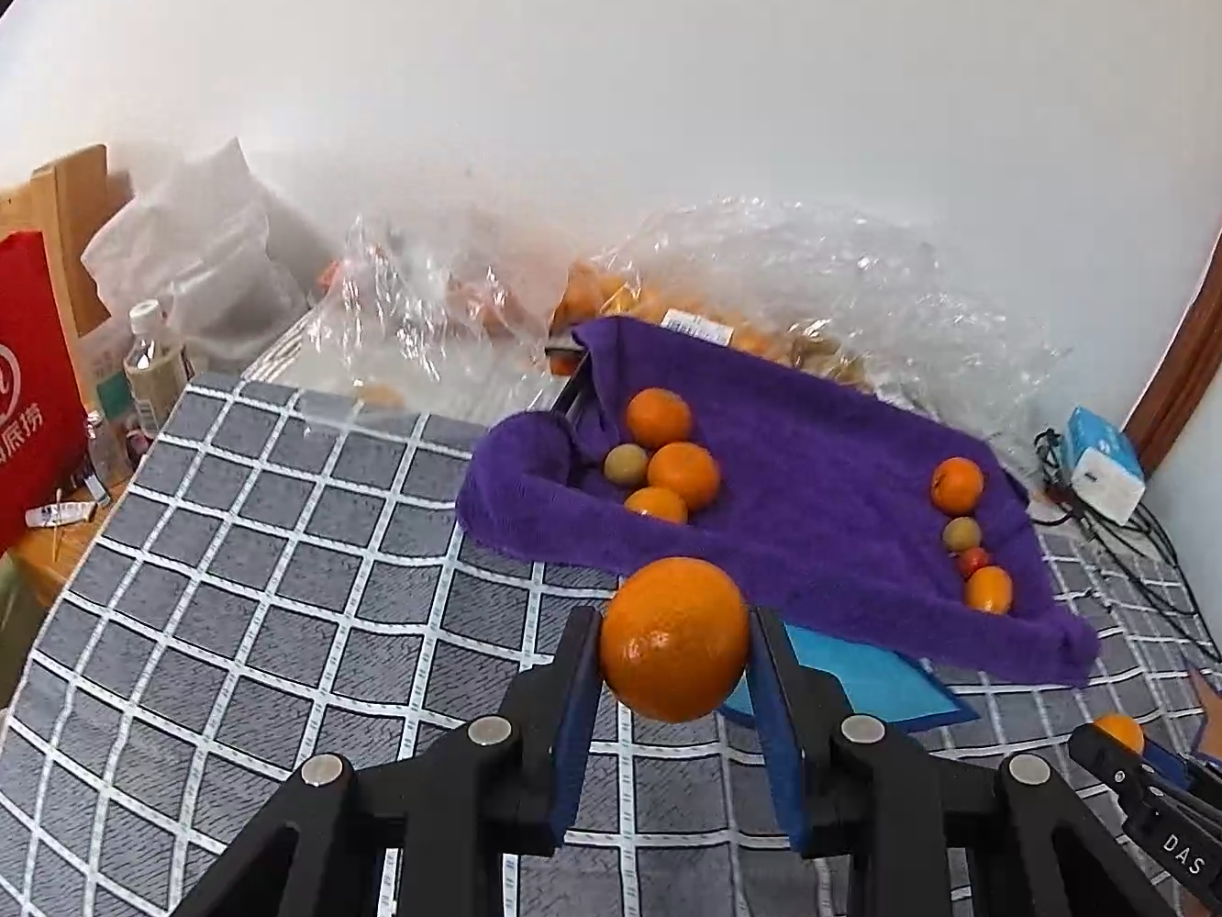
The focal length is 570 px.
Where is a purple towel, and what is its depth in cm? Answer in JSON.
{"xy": [822, 520], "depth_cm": 34.0}
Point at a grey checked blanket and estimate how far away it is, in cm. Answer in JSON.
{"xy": [282, 594], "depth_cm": 20.6}
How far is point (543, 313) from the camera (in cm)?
36.7
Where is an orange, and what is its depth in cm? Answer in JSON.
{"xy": [674, 631], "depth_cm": 10.3}
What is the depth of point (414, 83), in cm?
39.3
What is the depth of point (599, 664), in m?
0.11
